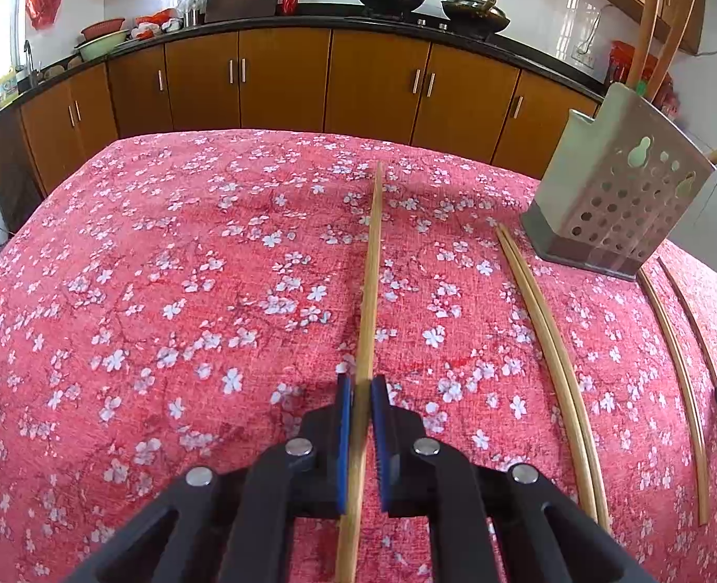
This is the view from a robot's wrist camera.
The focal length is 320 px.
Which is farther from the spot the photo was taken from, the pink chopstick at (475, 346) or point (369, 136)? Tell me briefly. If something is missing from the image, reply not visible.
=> not visible
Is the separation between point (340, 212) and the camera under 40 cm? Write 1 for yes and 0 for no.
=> 1
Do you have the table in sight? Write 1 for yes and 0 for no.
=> 1
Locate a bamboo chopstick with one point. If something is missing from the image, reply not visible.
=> (369, 291)
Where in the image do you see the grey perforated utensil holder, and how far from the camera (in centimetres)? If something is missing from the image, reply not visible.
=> (616, 197), 16 cm
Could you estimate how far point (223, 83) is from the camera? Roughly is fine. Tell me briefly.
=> Depth: 104 cm.
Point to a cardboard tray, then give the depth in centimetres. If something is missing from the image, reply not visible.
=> not visible
